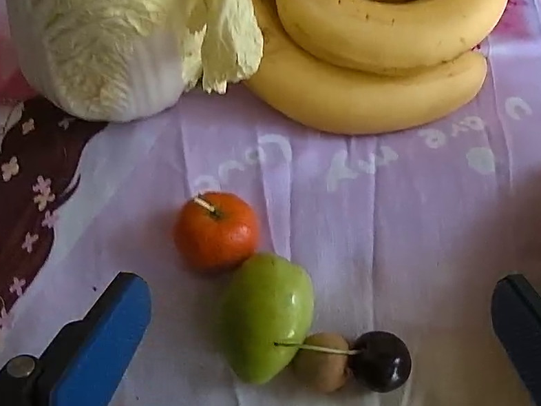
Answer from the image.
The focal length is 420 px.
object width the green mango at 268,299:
36 mm
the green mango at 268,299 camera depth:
153 mm
